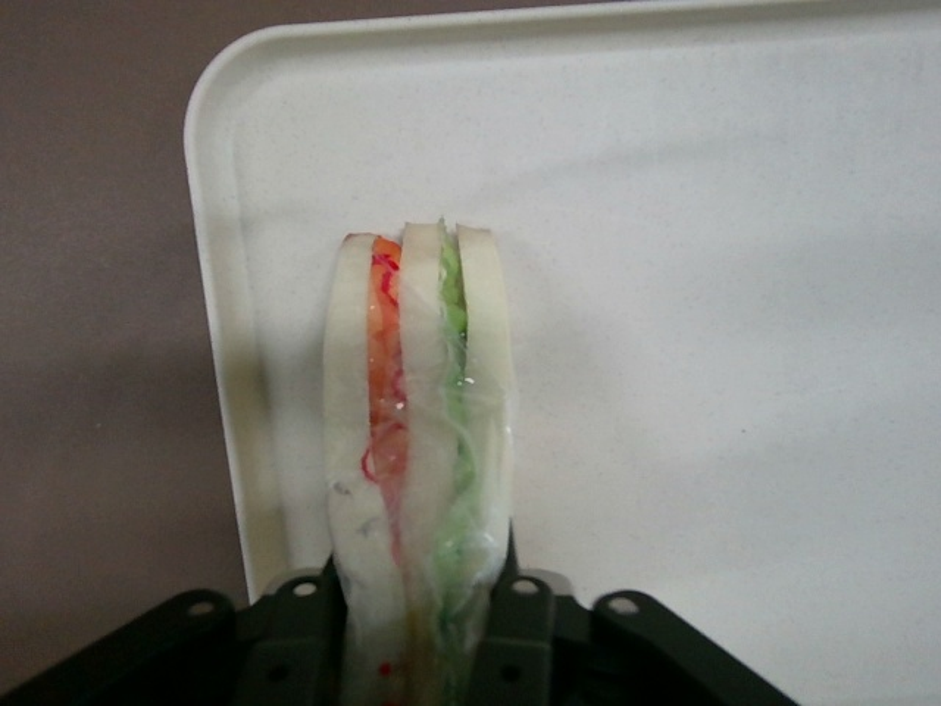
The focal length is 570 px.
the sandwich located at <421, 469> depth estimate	13 centimeters
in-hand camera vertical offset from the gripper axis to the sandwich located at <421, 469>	3 centimeters up
